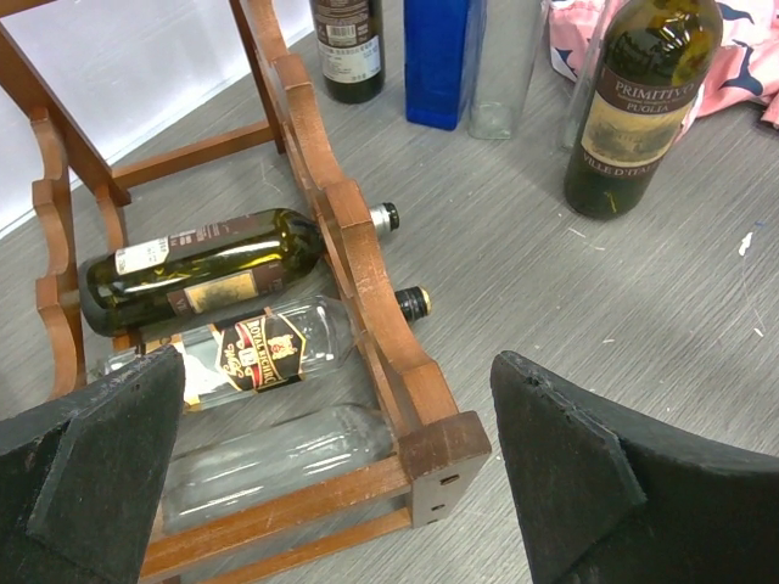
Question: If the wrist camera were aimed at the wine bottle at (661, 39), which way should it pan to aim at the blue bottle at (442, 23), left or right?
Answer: Left

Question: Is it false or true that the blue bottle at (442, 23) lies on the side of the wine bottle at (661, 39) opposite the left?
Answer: False

